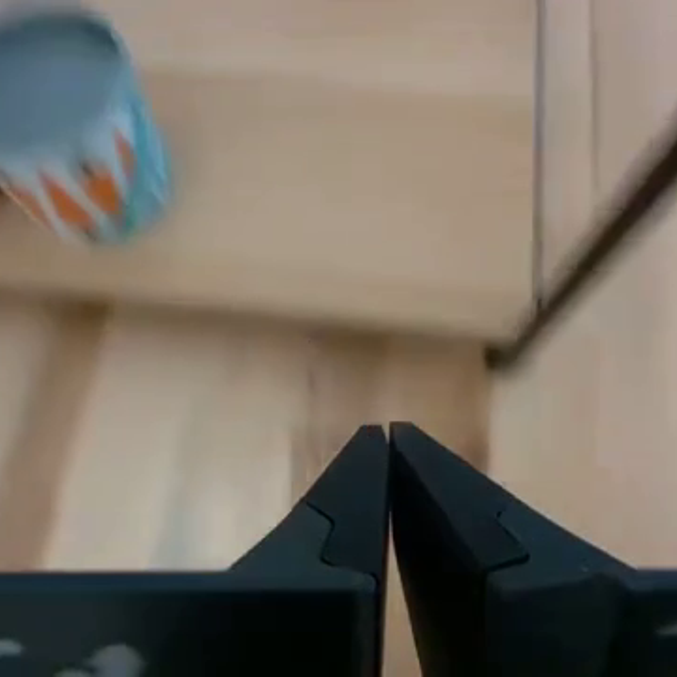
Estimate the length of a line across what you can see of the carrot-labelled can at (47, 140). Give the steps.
Actual size ≈ 6.1 cm
Opposite edges: (3, 185), (128, 60)
Size in the image = √((128 - 3)² + (185 - 60)²) = 177 px
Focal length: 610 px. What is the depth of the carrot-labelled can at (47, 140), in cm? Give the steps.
Distance = focal length · actual size / size in the image = 610 · 6.1 / 177 = 21.0 cm
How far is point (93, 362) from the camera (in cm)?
27.8
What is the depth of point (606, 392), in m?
0.272
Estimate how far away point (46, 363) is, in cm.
27.8
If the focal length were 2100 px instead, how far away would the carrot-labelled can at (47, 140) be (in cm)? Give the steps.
Distance = focal length · actual size / size in the image = 2100 · 6.1 / 177 = 72.4 cm
